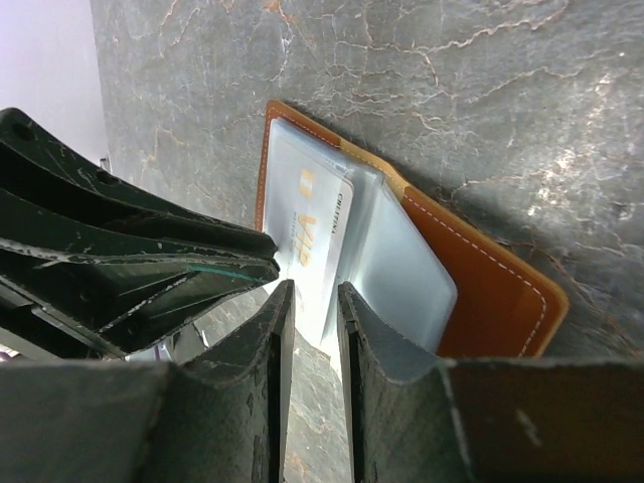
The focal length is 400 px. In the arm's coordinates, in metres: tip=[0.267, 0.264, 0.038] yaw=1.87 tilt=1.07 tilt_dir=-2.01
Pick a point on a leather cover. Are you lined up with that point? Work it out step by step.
Leather cover: pixel (510, 309)
Where the gripper would land if lowered vertically: (354, 278)
Offset right in the picture: about 0.063 m
Offset up in the picture: about 0.007 m (as if seen from straight overhead; perspective puts the point's pixel below the landing spot)
Picture right, in the arm's axes = (cos(yaw), sin(yaw)) = (cos(1.87), sin(1.87)) = (-0.295, 0.956)
Picture up, in the arm's axes = (-sin(yaw), cos(yaw)) = (-0.956, -0.295)
Move = offset right * picture right + offset up * picture up = 0.063 * (-0.295, 0.956) + 0.007 * (-0.956, -0.295) = (-0.025, 0.058) m
Target = tip + move = (0.267, 0.264) + (-0.025, 0.058) = (0.242, 0.322) m
Length of the move = sqrt((-0.025)^2 + 0.058^2) = 0.063 m
Lined up (within 0.02 m)? 0.063 >= 0.02, so no
